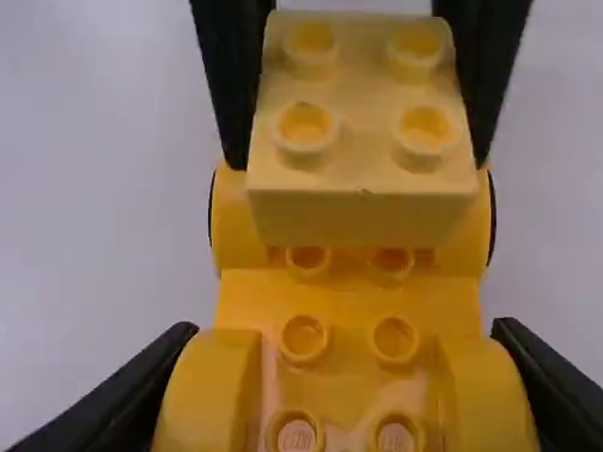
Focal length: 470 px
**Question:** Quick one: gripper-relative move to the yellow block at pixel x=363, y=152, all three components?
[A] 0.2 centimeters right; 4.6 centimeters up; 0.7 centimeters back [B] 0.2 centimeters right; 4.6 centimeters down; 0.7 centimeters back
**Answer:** A

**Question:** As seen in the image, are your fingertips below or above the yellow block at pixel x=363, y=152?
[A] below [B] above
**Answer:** A

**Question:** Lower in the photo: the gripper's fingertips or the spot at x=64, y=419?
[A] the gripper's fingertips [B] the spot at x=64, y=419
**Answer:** B

